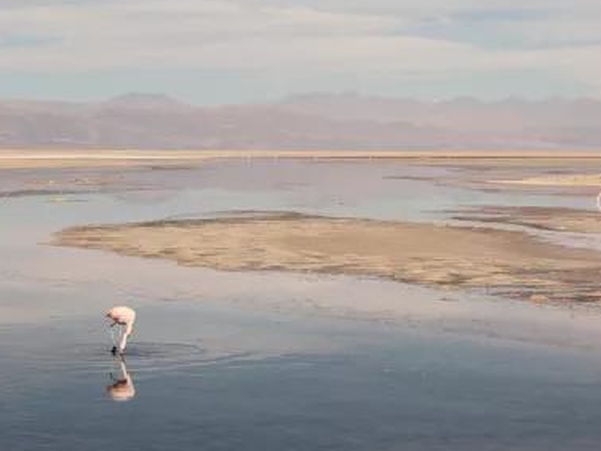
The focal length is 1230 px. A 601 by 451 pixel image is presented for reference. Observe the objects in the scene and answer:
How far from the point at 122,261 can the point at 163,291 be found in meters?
7.48

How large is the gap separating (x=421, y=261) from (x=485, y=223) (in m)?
16.8

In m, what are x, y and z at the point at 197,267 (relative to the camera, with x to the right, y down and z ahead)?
(-3.13, 1.29, 37.19)

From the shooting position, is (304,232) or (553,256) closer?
(553,256)

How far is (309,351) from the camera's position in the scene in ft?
76.9

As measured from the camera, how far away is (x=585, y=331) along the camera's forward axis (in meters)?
25.9

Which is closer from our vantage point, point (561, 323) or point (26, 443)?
point (26, 443)

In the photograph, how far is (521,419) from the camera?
18128 millimetres

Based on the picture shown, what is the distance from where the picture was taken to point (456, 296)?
103ft

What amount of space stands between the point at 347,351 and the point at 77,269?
587 inches

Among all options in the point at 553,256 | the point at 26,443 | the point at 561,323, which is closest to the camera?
the point at 26,443

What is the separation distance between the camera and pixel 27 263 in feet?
124

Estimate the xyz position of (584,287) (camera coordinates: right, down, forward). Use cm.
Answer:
(748, 162, 3311)

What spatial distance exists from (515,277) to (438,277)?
2.14 metres

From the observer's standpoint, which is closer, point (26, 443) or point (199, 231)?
point (26, 443)

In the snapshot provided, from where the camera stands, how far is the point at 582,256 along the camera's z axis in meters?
41.0

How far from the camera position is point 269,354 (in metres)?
23.0

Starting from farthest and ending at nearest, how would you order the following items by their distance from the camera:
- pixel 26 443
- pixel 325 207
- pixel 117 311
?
pixel 325 207
pixel 117 311
pixel 26 443

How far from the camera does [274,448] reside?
16.2 meters

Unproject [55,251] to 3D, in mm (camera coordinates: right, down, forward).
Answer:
(-8361, 909, 41426)

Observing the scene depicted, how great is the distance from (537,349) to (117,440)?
10274mm

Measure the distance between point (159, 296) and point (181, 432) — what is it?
1404 centimetres

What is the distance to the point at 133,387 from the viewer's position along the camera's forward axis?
19735 millimetres
